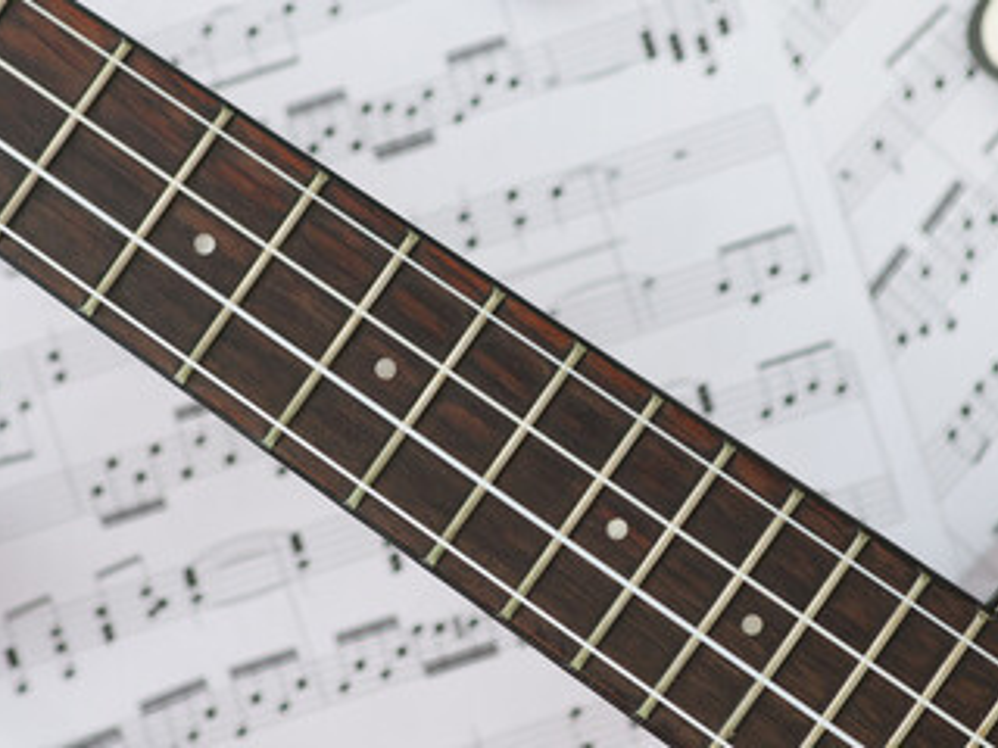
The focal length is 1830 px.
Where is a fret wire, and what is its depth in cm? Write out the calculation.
Location: (721, 603)
Opposite edges: (640, 715), (799, 490)
Size in pixels = √((799 - 640)² + (715 - 490)²) = 276 px
Physical size ≈ 4.3 cm
Depth = focal length × physical size / size in pixels = 1830 × 4.3 / 276 = 28.5 cm
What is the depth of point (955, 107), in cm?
35.8
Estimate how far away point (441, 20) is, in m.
0.357
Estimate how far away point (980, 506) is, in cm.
35.8
